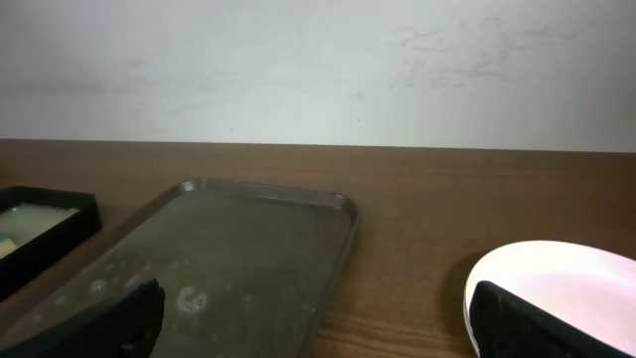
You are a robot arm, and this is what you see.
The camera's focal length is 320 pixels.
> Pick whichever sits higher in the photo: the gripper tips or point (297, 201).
point (297, 201)
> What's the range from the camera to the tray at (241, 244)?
390mm
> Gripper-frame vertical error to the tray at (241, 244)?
164mm down
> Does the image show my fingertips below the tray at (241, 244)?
yes
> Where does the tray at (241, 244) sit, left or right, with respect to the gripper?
left
